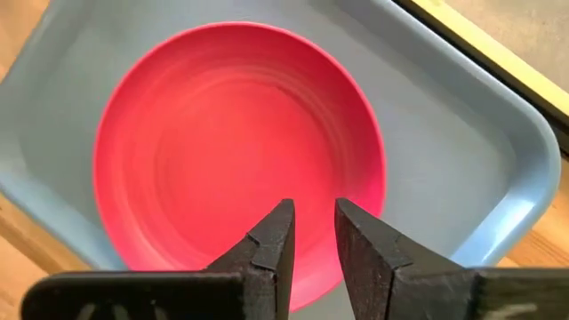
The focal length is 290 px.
closer to viewer the point at (19, 256) vs the point at (473, 216):
the point at (473, 216)
nearer of the point at (494, 39) and the point at (94, 243):
the point at (494, 39)
the point at (388, 62)/the point at (181, 283) farther from lens:
the point at (388, 62)
the point at (247, 82) range from camera:
26.3 centimeters
